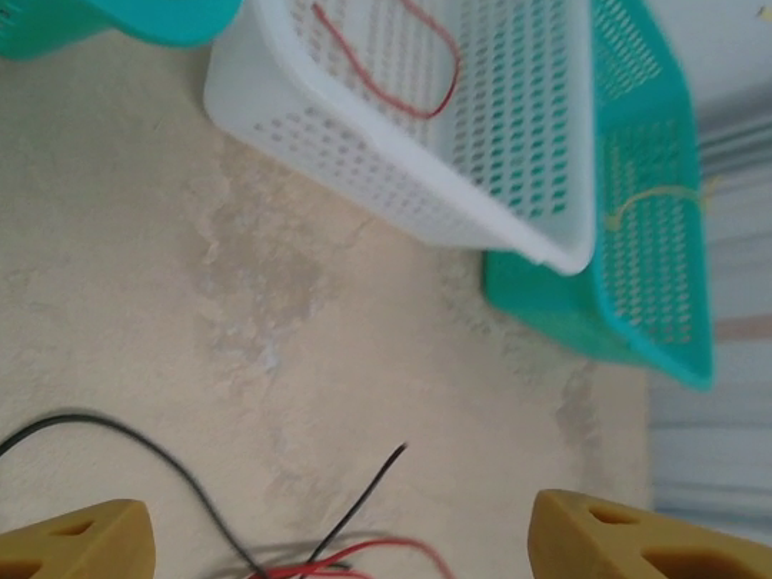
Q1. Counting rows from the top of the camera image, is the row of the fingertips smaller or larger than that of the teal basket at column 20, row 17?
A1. The row number is larger for the fingertips.

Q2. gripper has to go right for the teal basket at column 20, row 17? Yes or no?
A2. no

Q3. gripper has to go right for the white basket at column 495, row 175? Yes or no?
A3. yes

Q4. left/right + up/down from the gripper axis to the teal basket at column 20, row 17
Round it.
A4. The gripper should go 4 inches to the left and 3 inches up.

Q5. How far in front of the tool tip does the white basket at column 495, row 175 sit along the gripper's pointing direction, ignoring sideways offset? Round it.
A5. The white basket at column 495, row 175 is 13 inches ahead.

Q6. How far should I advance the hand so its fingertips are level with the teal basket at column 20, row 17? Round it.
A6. About 5 inches.

